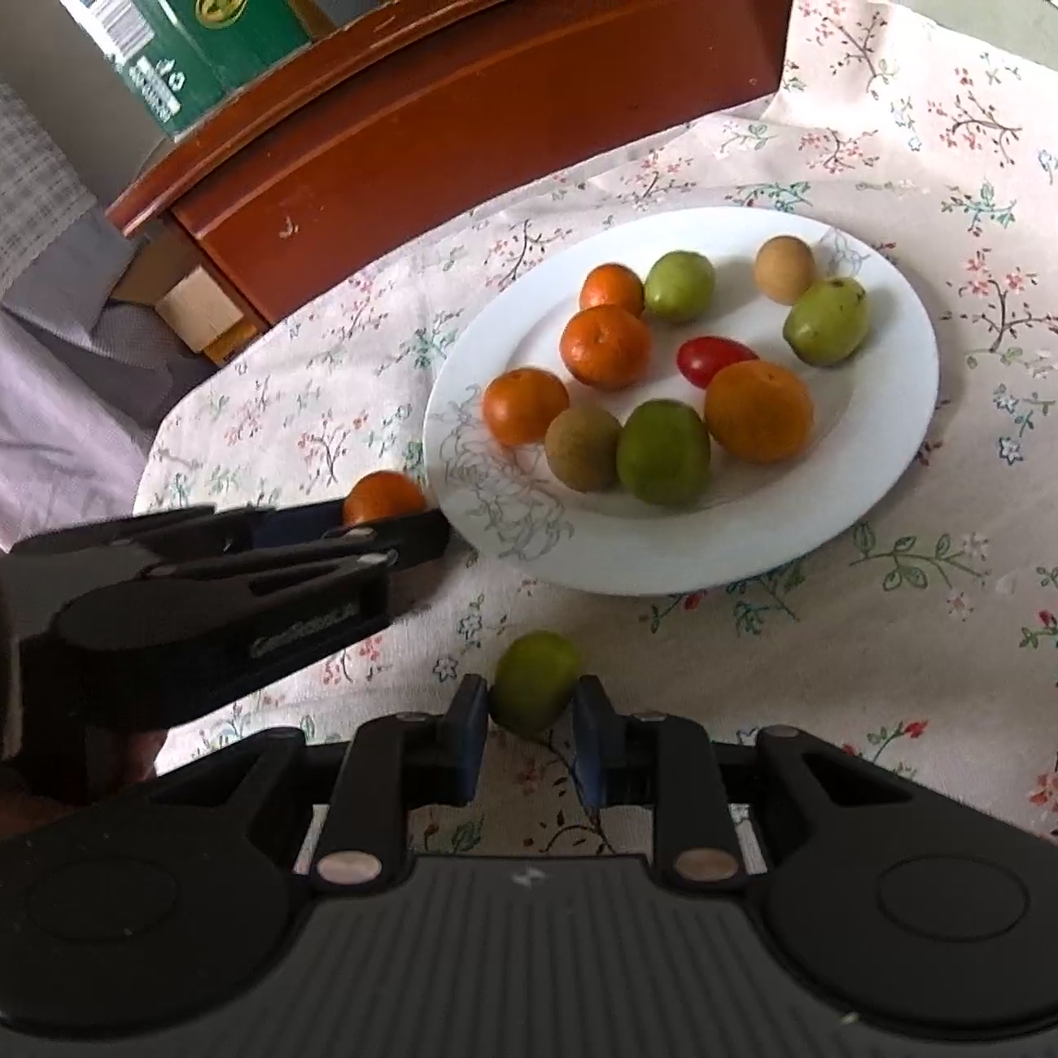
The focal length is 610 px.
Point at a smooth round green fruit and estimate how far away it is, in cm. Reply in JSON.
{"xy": [535, 682], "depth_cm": 13.7}
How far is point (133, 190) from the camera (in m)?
0.280
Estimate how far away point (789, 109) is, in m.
0.288
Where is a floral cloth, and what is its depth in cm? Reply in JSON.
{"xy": [983, 586], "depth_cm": 13.9}
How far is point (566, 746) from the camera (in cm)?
17.3
